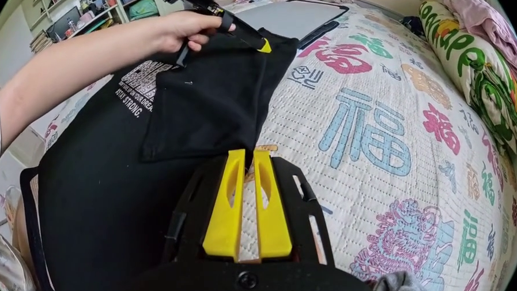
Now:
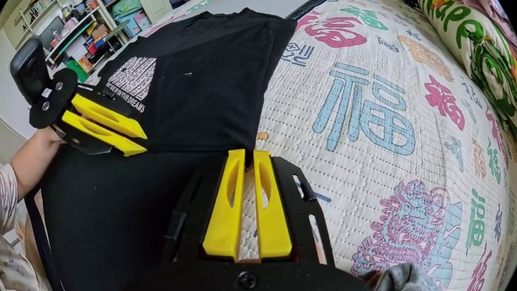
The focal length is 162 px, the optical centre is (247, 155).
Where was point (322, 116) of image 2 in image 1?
[327, 136]
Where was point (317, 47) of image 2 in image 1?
[326, 72]
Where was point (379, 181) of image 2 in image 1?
[376, 198]
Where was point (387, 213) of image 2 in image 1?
[382, 228]
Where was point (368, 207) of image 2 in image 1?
[365, 221]
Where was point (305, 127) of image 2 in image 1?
[311, 144]
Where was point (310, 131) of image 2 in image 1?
[316, 149]
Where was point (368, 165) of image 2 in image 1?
[367, 183]
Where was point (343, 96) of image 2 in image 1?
[347, 119]
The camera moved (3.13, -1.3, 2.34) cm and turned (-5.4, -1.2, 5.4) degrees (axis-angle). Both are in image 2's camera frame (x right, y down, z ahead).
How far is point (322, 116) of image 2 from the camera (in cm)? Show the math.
Same point in image 1: (327, 136)
Lens distortion: too large to triangulate
Depth ~ 35.4 cm
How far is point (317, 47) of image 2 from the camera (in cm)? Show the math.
Same point in image 1: (326, 72)
Lens distortion: too large to triangulate
Depth ~ 46.8 cm
